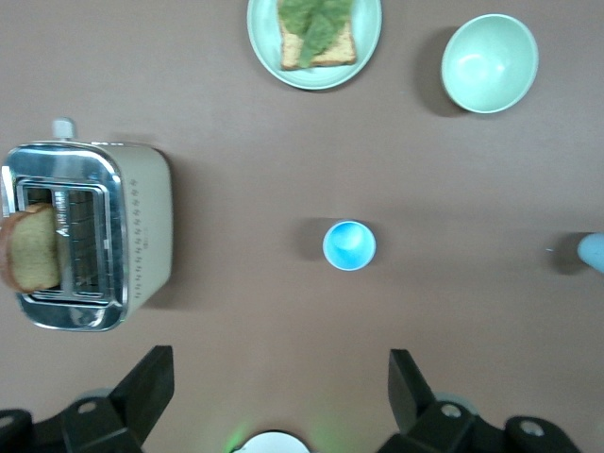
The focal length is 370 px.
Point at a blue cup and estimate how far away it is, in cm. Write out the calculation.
Pixel: (349, 243)
Opposite edges: (331, 264), (367, 227)
Apparent size = √((367 − 331)² + (264 − 227)²) = 52 px
Physical size ≈ 8.7 cm
Depth = focal length × physical size ÷ apparent size = 370 × 8.7 ÷ 52 = 61.9 cm
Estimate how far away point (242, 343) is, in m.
0.686
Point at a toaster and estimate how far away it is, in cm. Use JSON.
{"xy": [108, 191], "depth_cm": 45.3}
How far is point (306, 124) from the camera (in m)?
0.602
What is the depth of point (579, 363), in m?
0.682
